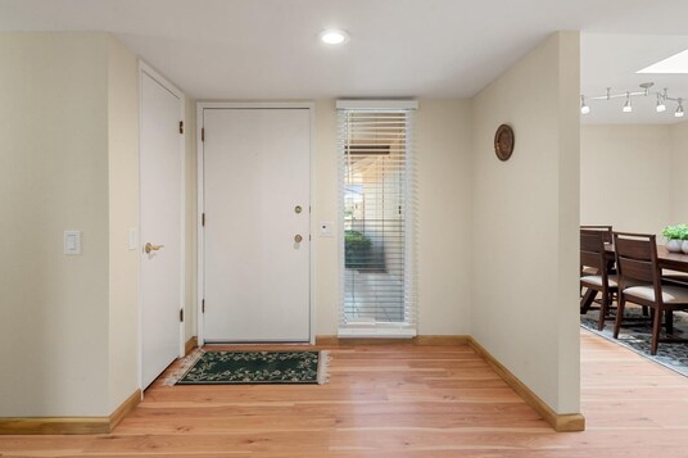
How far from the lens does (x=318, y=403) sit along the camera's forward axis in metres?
2.46

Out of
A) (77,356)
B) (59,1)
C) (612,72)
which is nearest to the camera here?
(59,1)

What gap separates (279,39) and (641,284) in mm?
3725

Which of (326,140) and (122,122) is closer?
(122,122)

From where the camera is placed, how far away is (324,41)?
2.19 m

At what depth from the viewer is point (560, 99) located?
213 centimetres

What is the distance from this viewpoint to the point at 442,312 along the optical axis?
11.6ft

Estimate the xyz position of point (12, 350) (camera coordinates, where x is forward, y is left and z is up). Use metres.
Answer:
(2.05, 1.84, -0.67)

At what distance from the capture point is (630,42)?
2507 mm

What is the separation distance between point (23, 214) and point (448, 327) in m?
3.28

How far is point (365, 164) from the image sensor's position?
3.48 metres

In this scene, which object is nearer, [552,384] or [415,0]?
[415,0]

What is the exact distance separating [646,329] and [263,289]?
3.81 metres

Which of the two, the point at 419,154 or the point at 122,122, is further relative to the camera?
the point at 419,154

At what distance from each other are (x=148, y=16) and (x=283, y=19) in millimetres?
684

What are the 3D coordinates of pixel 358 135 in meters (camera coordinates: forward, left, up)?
(3.45, -0.13, 0.86)

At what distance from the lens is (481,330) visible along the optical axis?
3.30 meters

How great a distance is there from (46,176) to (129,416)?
1.48 m

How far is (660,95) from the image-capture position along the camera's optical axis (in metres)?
3.83

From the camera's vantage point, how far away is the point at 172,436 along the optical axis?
2.09m

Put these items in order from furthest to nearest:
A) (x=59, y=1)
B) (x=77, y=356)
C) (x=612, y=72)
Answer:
(x=612, y=72)
(x=77, y=356)
(x=59, y=1)

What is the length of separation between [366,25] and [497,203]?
1.70m

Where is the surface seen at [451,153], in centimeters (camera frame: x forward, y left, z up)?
(349, -97, 70)
